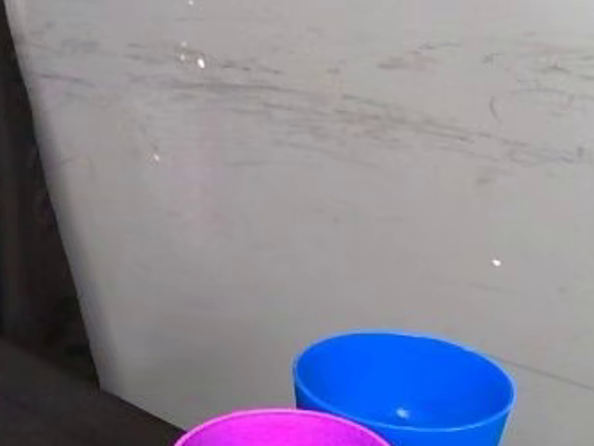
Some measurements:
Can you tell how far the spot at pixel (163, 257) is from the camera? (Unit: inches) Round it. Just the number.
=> 34
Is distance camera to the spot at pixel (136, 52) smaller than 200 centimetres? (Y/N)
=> Y
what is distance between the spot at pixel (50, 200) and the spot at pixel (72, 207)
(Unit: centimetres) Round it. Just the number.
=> 5
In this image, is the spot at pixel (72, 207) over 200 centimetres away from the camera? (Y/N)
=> N
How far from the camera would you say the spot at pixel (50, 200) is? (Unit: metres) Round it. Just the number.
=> 0.90
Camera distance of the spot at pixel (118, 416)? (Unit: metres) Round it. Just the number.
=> 0.47
